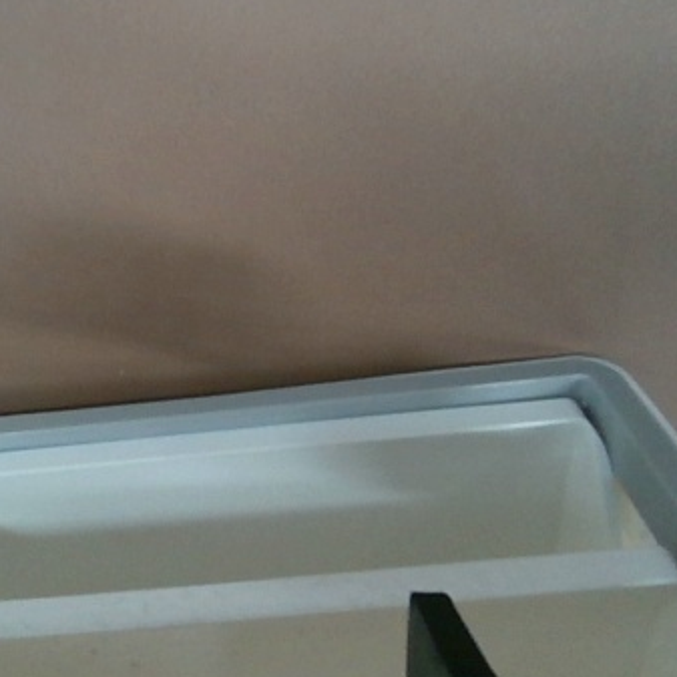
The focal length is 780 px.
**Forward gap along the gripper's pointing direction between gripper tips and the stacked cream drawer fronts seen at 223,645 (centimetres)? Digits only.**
4

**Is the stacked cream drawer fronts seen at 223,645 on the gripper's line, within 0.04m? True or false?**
True.

